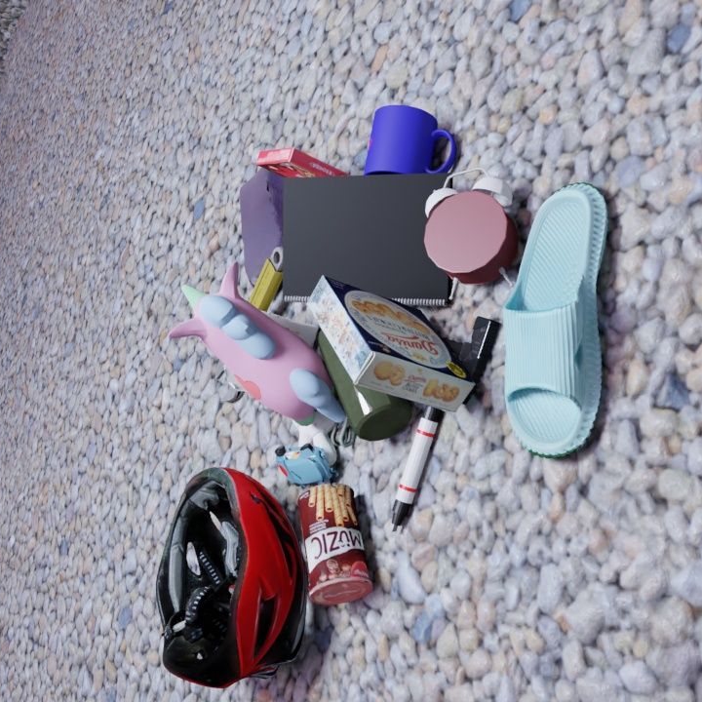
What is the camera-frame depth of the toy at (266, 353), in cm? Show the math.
Opposite edges: (204, 294), (338, 421)
Real span parallel to the image plane ~ 22.1 cm
Span in pixels = sqrt((338 - 204)**2 + (421 - 294)**2) = 185 px
Focal length ~ 890 px
Depth = focal length * real span / span in pixels = 890 * 22.1 / 185 = 106.3 cm
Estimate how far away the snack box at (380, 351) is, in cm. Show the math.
Opposite edges: (318, 326), (474, 382)
Real span parallel to the image plane ~ 17.5 cm
Span in pixels = sqrt((474 - 318)**2 + (382 - 326)**2) = 166 px
Depth = focal length * real span / span in pixels = 890 * 17.5 / 166 = 93.8 cm
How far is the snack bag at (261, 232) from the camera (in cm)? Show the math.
Opposite edges: (258, 168), (255, 283)
Real span parallel to the image plane ~ 17.1 cm
Span in pixels = sqrt((258 - 255)**2 + (283 - 168)**2) = 115 px
Depth = focal length * real span / span in pixels = 890 * 17.1 / 115 = 132.3 cm
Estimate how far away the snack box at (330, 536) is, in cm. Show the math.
Opposite edges: (327, 483), (342, 603)
Real span parallel to the image plane ~ 13.9 cm
Span in pixels = sqrt((342 - 327)**2 + (603 - 483)**2) = 121 px
Depth = focal length * real span / span in pixels = 890 * 13.9 / 121 = 102.2 cm
